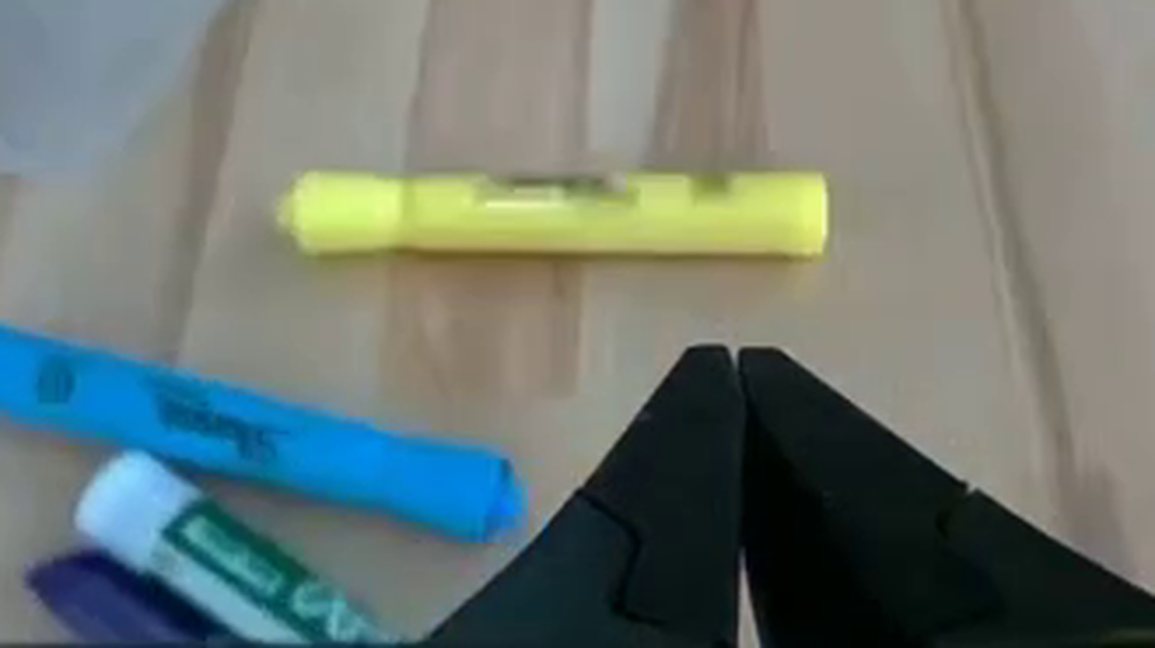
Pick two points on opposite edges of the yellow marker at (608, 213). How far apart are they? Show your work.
Physical span ≈ 12.2 cm
Edges: (278, 213), (824, 213)
Span in pixels = 824 - 278 = 546 px
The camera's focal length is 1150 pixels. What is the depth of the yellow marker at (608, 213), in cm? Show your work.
Depth = focal length * physical span / span in pixels = 1150 * 12.2 / 546 = 25.7 cm
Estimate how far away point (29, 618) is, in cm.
21.7
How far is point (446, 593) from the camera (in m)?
0.22
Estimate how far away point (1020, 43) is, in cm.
29.1
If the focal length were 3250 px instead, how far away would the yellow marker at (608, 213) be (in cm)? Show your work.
Depth = focal length * physical span / span in pixels = 3250 * 12.2 / 546 = 72.6 cm
